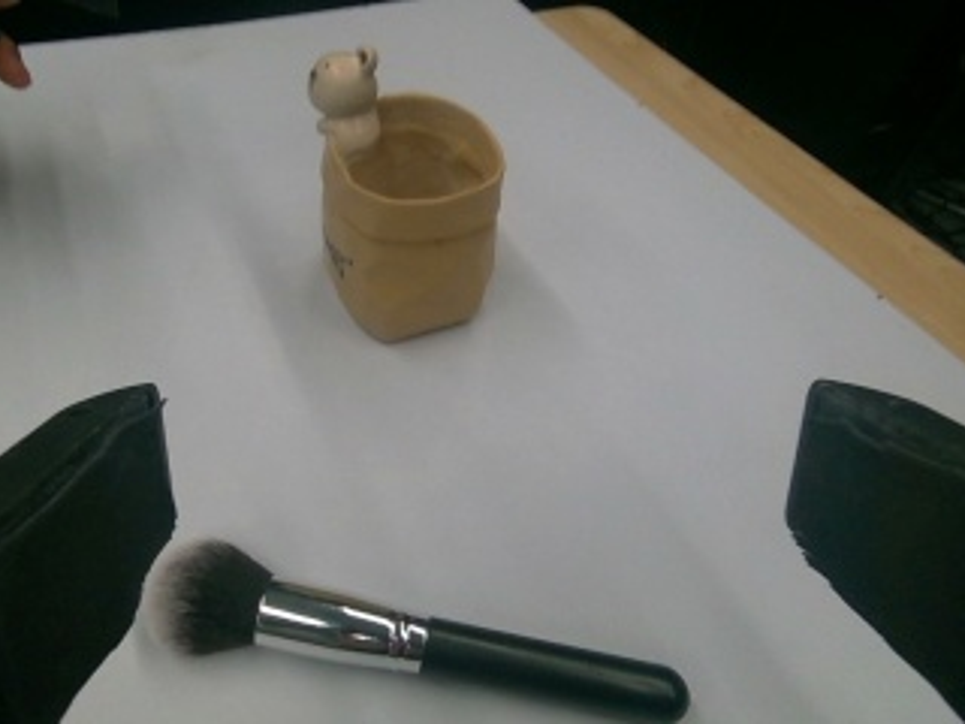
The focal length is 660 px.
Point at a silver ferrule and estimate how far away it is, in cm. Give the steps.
Position in the image: (321, 625)
Edges: (261, 611), (423, 646)
Apparent size = √((423 − 261)² + (646 − 611)²) = 166 px
Physical size ≈ 4.9 cm
Depth = focal length × physical size / apparent size = 660 × 4.9 / 166 = 19.5 cm
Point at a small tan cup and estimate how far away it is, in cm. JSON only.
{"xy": [438, 251], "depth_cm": 25.4}
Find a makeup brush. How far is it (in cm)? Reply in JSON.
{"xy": [221, 607], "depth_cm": 19.2}
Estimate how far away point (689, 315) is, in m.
0.315
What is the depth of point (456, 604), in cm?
21.8
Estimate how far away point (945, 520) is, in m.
0.064
